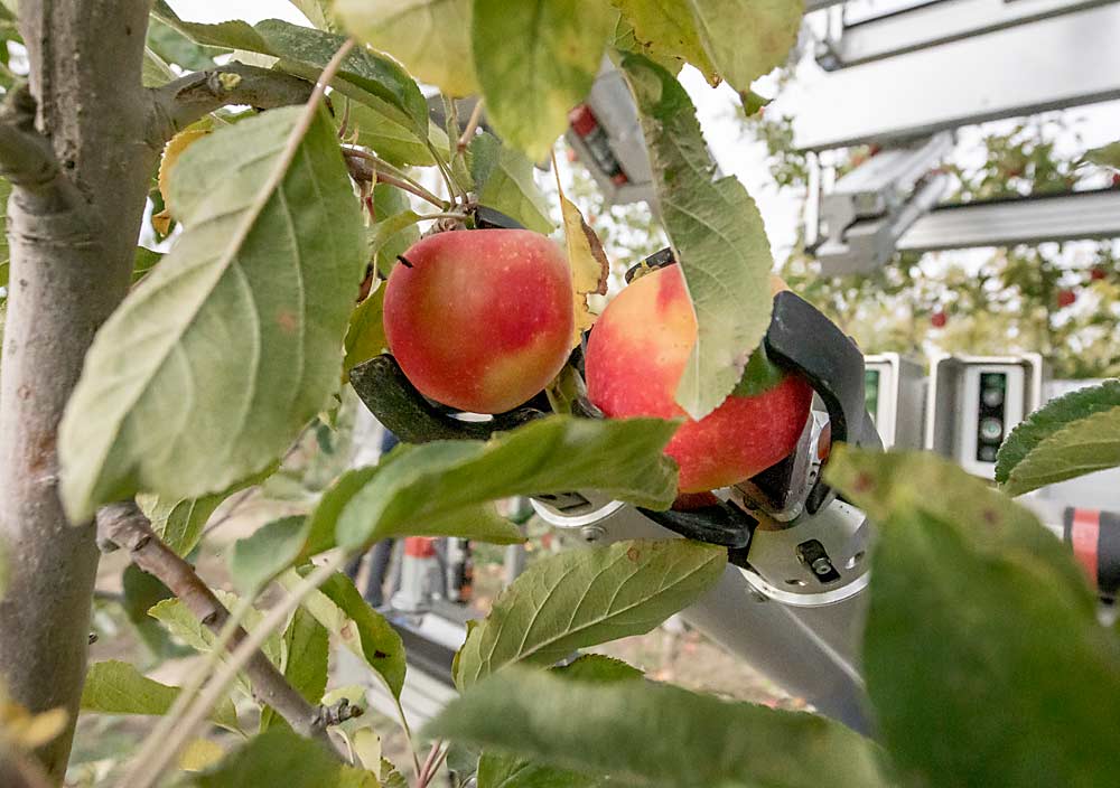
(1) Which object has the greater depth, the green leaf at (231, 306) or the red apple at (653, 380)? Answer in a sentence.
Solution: That would be the red apple.
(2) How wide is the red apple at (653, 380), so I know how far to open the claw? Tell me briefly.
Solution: Just about 69 millimeters.
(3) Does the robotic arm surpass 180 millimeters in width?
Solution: No.
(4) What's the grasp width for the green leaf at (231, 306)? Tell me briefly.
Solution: roughly 50 millimeters
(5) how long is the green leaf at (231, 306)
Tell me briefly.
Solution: Around 109 millimeters, longest side.
